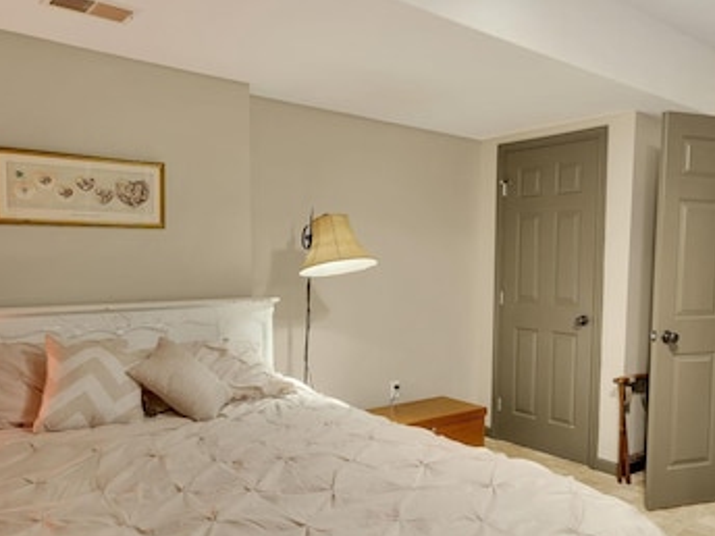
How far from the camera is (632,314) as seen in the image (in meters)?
3.65

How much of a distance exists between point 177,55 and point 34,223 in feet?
3.24

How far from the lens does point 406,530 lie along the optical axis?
1.32 metres

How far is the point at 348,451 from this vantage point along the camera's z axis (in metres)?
1.88

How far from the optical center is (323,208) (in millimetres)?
3727

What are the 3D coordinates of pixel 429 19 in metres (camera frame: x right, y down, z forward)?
(0.28, -0.93, 2.31)

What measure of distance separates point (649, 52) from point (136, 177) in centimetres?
269

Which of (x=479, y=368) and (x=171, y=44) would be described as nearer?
(x=171, y=44)

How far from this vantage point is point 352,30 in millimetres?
2447

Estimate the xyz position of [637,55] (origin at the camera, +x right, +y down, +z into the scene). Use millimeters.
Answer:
(1439, -1084, 3097)

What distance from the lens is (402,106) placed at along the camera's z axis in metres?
3.63

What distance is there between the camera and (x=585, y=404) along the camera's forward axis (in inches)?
151

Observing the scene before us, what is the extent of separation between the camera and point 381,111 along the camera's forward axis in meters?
3.75

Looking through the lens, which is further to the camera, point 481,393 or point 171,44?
point 481,393

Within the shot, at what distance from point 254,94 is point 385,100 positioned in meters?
0.73

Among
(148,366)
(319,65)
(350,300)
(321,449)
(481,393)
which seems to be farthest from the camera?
(481,393)

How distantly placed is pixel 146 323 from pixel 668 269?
8.89 feet

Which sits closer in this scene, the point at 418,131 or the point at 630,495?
the point at 630,495

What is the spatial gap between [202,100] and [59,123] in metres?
0.69

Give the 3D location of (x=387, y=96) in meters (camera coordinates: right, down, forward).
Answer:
(0.18, -0.94, 3.41)

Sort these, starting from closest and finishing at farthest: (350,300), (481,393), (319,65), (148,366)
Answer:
(148,366)
(319,65)
(350,300)
(481,393)

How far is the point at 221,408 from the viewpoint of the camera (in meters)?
2.45

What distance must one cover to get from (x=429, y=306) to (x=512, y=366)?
770 mm
